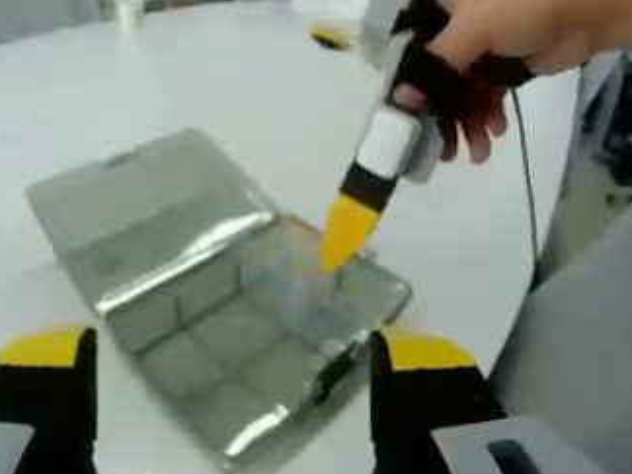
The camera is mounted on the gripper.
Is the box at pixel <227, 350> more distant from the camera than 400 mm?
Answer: No.
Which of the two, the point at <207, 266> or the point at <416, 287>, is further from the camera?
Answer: The point at <416, 287>.
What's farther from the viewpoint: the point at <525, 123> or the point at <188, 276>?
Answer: The point at <525, 123>.
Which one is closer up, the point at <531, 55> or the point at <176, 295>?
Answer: The point at <531, 55>.
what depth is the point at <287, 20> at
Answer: 1112 mm.
